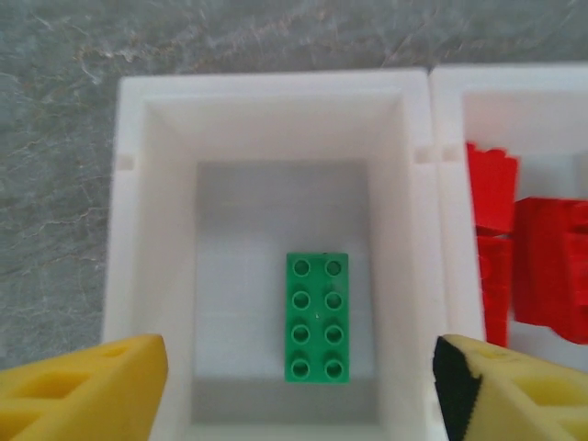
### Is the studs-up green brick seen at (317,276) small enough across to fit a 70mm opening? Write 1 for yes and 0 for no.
1

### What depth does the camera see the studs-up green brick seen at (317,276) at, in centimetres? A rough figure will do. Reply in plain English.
Seen from the camera, the studs-up green brick seen at (317,276) lies at a depth of 18cm.

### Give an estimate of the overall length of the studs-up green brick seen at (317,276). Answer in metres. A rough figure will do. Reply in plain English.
The overall length of the studs-up green brick seen at (317,276) works out to 0.06m.

